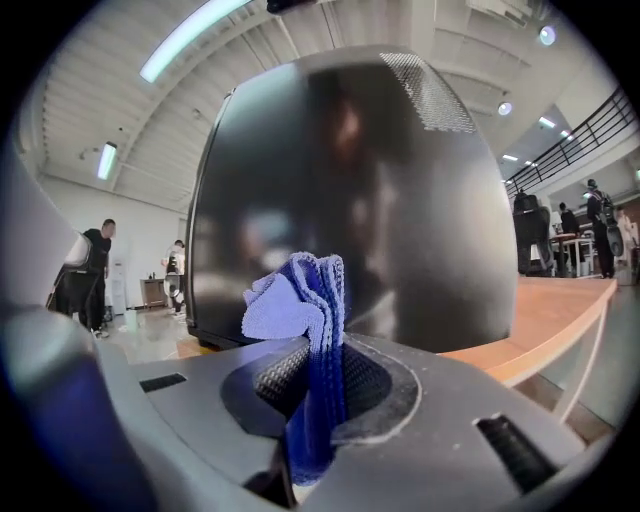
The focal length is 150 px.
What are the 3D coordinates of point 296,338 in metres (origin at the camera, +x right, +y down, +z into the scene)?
(-0.018, 0.052, 0.090)

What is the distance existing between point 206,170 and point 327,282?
8.40 inches

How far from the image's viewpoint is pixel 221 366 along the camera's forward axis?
0.052 m

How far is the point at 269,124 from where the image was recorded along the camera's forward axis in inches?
5.41

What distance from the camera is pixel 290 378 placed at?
0.238 ft

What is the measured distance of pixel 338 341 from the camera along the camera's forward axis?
89mm

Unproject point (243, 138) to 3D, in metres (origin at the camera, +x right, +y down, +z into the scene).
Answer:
(-0.099, -0.147, 0.144)

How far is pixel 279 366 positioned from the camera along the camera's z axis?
0.213 feet

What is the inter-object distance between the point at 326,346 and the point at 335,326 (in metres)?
0.014

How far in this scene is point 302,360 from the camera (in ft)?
0.270

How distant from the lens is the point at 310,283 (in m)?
0.099

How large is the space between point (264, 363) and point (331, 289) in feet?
0.185

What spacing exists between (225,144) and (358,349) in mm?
259

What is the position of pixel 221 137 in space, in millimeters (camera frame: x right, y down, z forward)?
(-142, -166, 151)

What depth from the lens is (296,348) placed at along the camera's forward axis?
0.079 metres

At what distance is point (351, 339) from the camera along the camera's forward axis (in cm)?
9.0
